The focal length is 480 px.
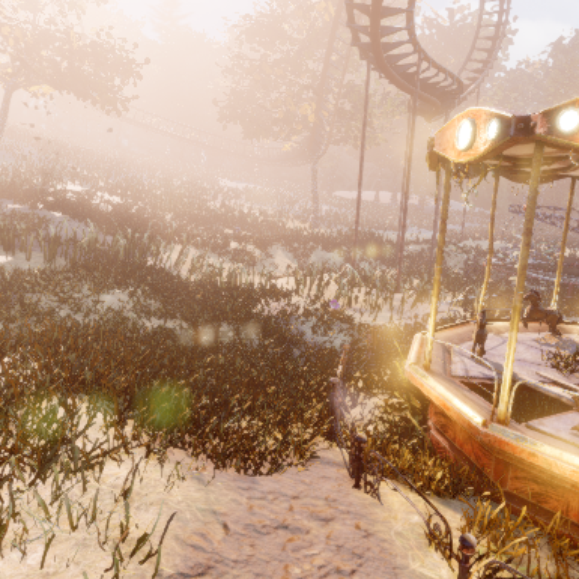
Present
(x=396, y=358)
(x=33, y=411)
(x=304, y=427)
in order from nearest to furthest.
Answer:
1. (x=33, y=411)
2. (x=304, y=427)
3. (x=396, y=358)

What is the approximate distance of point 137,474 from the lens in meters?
5.10

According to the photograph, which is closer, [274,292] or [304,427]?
[304,427]

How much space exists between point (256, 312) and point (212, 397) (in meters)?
5.98

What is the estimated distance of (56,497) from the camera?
4422 millimetres

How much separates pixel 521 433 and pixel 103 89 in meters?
29.8

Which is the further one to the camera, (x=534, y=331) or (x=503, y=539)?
(x=534, y=331)

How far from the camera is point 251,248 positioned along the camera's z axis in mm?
26126

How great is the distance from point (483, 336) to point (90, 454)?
240 inches

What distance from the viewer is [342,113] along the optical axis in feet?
119

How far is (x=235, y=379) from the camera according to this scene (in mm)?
9726

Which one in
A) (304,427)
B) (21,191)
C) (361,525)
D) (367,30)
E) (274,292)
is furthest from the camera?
(21,191)

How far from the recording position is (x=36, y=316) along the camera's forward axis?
390 inches

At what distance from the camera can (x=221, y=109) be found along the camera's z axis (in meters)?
42.7

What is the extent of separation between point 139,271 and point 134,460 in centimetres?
1136

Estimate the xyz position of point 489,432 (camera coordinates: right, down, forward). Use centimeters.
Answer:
(238, 169, 566)

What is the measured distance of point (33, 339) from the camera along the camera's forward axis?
29.2 feet

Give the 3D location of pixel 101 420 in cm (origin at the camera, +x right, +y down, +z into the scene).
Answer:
(-235, 164, 611)

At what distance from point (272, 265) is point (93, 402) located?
19.1 metres

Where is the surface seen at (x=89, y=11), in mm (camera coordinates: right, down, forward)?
(-32051, -44736, 77981)

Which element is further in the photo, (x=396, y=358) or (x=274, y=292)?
(x=274, y=292)

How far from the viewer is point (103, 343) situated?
8.98m

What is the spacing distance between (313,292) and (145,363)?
34.0 feet
